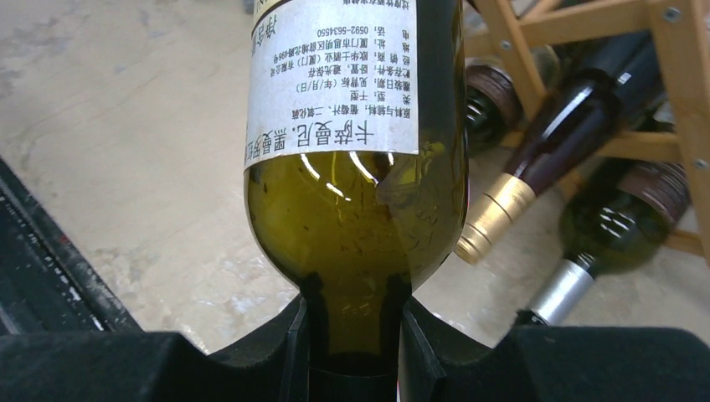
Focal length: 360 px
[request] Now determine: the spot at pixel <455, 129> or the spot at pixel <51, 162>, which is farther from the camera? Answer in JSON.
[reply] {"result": "spot at pixel <51, 162>"}
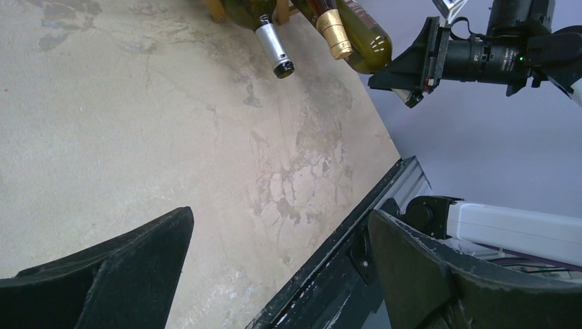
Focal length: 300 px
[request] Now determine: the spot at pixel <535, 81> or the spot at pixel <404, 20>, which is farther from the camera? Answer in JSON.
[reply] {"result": "spot at pixel <404, 20>"}
